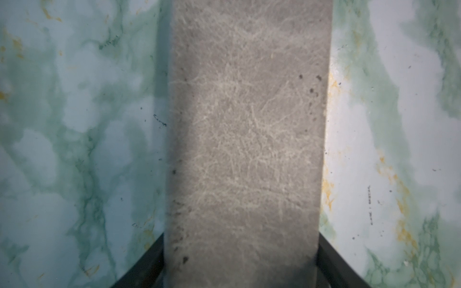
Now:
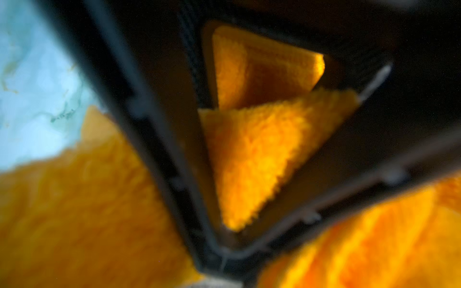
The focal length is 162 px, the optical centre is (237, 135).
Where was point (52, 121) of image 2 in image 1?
[100, 48]
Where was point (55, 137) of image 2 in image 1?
[107, 65]
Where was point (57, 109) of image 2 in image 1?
[103, 37]
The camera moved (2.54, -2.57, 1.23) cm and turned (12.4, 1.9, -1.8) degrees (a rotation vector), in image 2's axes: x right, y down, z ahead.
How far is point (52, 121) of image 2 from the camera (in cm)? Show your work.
In image 1: (100, 48)
Lens distortion: small, but non-square pixels can throw off triangulation
Depth ≈ 10.9 cm
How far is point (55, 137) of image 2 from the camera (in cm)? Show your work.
In image 1: (107, 65)
Lens distortion: small
With the camera's turn undone = (107, 65) rotated by (-12.4, -1.9, 1.8) degrees = (109, 99)
Disparity in x = 109 - 55 = 54 px
Pixels from centre = 109 - 237 = -128 px
Depth = (focal length · move right - pixels from centre · move ahead) / disparity = (162 · 2.54 - (-128) · 1.23) / 54 = (411.48 - (-157.44)) / 54 = 568.92 / 54 = 10.5 cm
